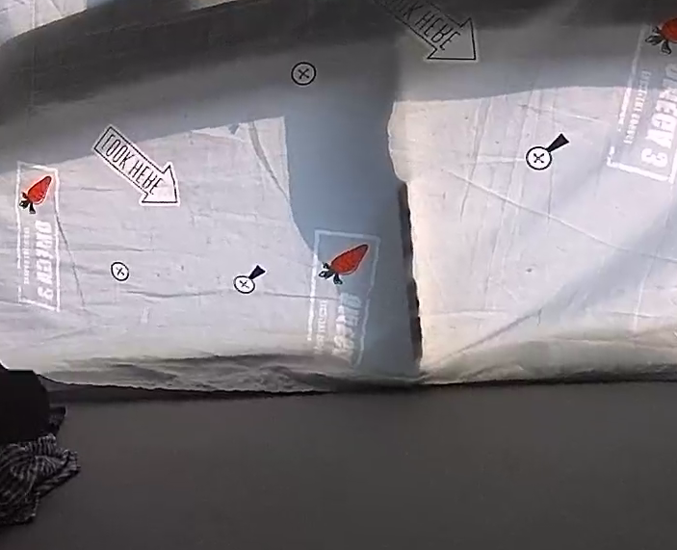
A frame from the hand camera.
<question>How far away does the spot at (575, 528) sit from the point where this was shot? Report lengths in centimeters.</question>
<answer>55.3 cm</answer>
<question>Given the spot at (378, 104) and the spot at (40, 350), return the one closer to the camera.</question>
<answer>the spot at (378, 104)</answer>
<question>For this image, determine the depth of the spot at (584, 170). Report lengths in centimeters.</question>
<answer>77.1 cm</answer>
